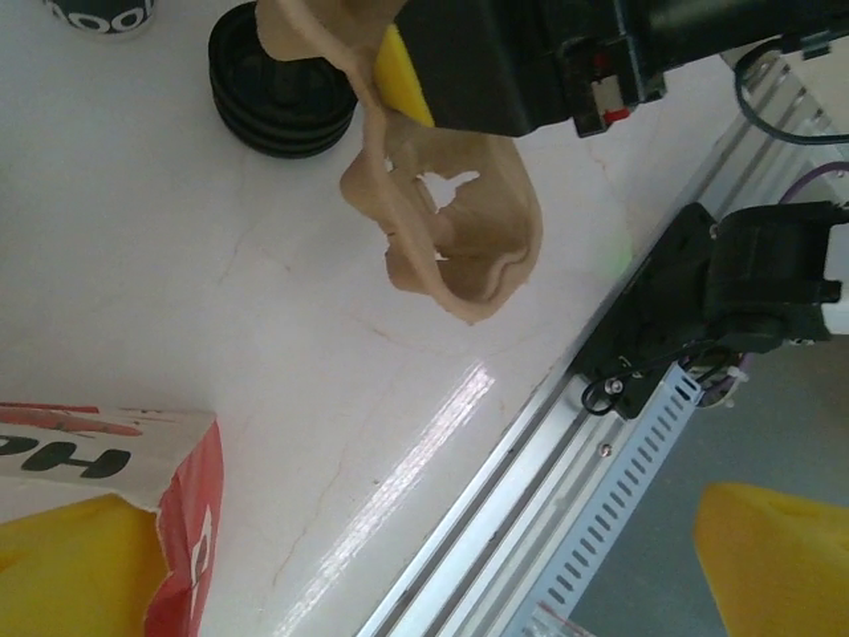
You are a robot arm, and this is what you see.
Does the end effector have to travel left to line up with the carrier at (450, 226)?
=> no
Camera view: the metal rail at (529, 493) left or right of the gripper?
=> I'm going with right.
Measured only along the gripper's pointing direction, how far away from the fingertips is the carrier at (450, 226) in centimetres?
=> 20.1 cm.
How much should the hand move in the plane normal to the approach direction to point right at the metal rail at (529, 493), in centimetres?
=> The gripper should go 7.5 cm to the right and 21.3 cm down.
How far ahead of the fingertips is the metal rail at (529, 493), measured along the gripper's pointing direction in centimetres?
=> 22.4 cm ahead.
